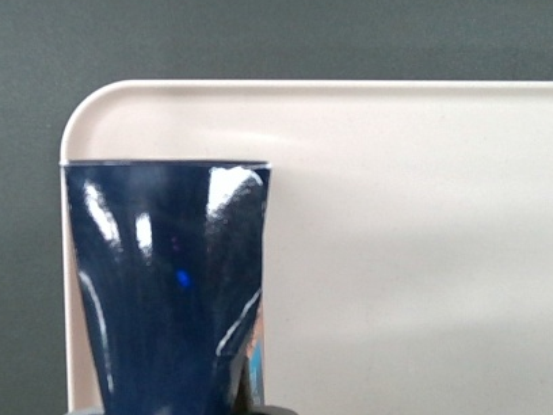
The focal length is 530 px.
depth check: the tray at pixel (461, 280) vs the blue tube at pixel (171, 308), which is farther The tray
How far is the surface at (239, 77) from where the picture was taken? ~237 millimetres
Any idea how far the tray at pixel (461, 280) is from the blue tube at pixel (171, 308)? ~190 millimetres
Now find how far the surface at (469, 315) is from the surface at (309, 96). ~128 millimetres
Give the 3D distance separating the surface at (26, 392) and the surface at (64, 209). ~88 millimetres
